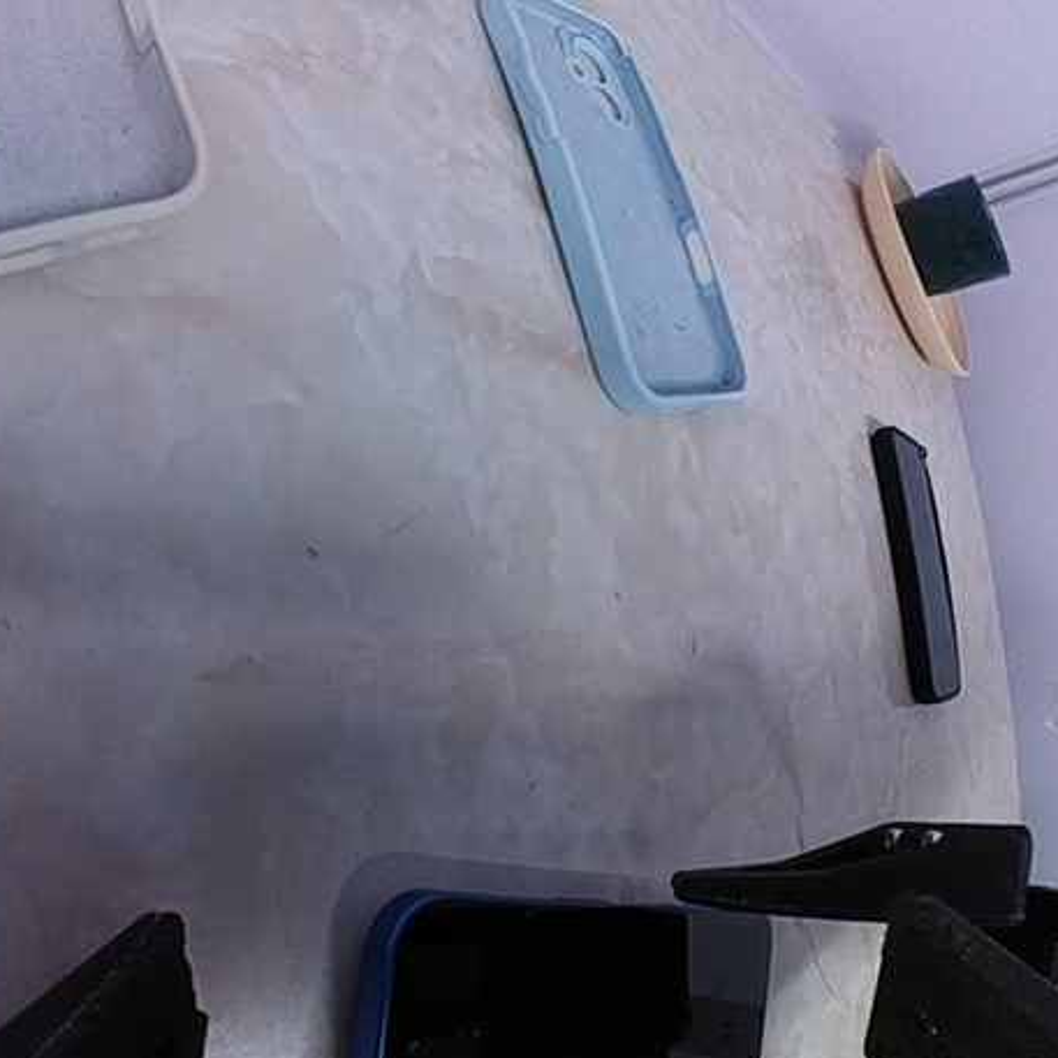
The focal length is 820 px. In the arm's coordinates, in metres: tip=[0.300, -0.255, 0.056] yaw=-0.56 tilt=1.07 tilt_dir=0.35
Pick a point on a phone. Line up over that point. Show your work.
Phone: pixel (503, 1005)
Going straight down, the gripper lands at: (318, 923)
Offset right in the picture ≈ 0.035 m
Offset up in the picture ≈ -0.018 m
Picture right, in the arm's axes = (cos(yaw), sin(yaw)) = (cos(-0.56), sin(-0.56)) = (0.847, -0.531)
Picture up, in the arm's axes = (-sin(yaw), cos(yaw)) = (0.531, 0.847)
Move = offset right · picture right + offset up · picture up = 0.035 · (0.847, -0.531) + (-0.018) · (0.531, 0.847) = (0.020, -0.034) m
Goal = tip + move = (0.300, -0.255) + (0.020, -0.034) = (0.320, -0.289) m
Length of the move = √(0.020² + (-0.034)²) = 0.039 m
Lined up already (within 0.02 m)? 0.039 ≥ 0.02, so no
